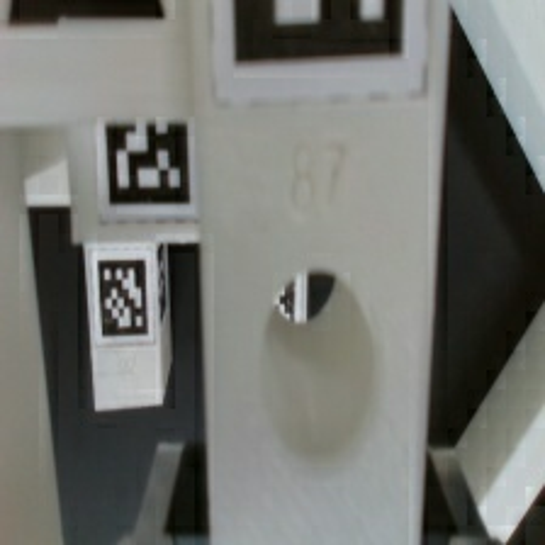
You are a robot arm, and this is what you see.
Prompt: camera to pixel (461, 239) distance pls
(in millimetres) Just the number.
Response: 205

Prompt: Looking from the camera, how much further away is pixel (190, 344) than pixel (497, 40)? (in millimetres) Just the number.
Response: 39

Prompt: Camera-to-pixel (195, 392) range? (in millimetres) Just the number.
Response: 213

